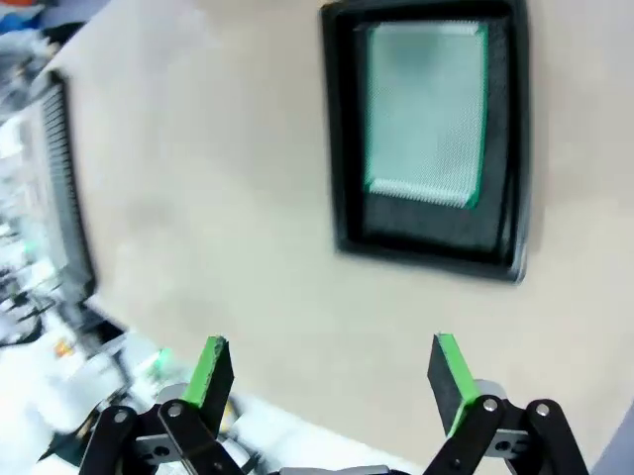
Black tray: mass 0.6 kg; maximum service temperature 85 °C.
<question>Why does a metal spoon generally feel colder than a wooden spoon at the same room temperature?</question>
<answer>Metal conducts heat away from the skin more rapidly than wood does.</answer>
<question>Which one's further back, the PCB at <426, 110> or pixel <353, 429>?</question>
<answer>pixel <353, 429></answer>
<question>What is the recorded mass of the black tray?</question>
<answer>The recorded mass of the black tray is 0.6 kg.</answer>
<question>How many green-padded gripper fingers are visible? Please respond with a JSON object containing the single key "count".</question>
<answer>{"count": 2}</answer>
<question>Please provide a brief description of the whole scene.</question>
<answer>A black tray holding a pale, rectangular, green-edged panel with a fine dotted pattern rests on a plain beige area. Black gripper fingers with bright green pads extend into view from the bottom. A dark ridged object and blurred clutter appear towards the left.</answer>
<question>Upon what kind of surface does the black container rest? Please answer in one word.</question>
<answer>Tabletop</answer>
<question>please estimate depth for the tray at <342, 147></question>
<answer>24.2 cm</answer>
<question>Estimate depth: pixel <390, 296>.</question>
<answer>28.7 cm</answer>
